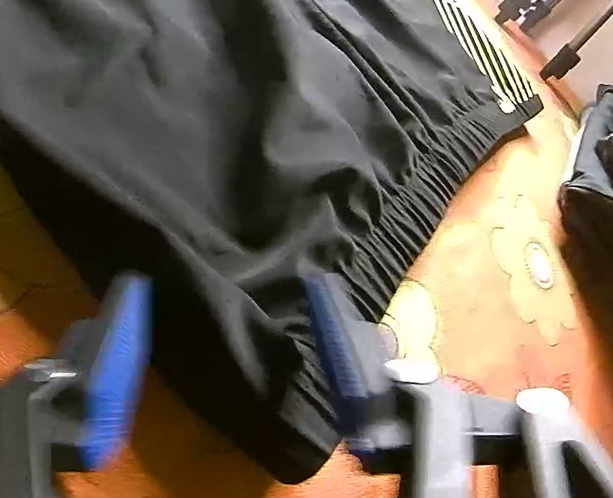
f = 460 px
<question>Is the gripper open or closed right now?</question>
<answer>It's open.</answer>
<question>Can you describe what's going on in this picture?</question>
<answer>A dark piece of clothing with a gathered elastic edge and a striped section lies spread over an orange and yellow surface with a flower pattern. Two blurry gripper fingers with blue pads reach in from the bottom of the view. Other dark items are partly visible at the right.</answer>
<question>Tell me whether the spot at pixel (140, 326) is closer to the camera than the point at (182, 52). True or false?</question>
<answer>True.</answer>
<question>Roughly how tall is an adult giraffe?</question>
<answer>An adult giraffe usually stands about 4.5 to 5.5 metres tall.</answer>
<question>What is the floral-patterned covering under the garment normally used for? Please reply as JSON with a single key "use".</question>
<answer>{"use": "covering and protecting a surface while decorating it"}</answer>
